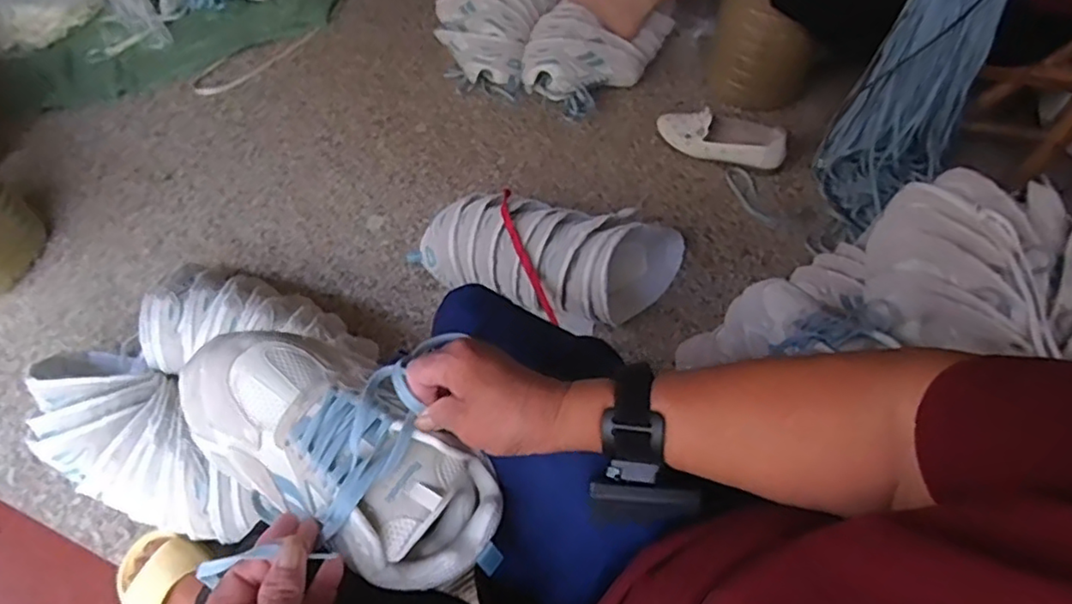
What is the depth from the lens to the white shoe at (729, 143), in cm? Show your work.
Edge pixels: (656, 125), (786, 148)
True span parallel to the image plane ≈ 25.9 cm
Apparent span = sqrt((786 - 656)^2 + (148 - 125)^2) = 132 px
Focal length ≈ 630 px
Depth = focal length * true span / apparent span = 630 * 25.9 / 132 = 123.6 cm
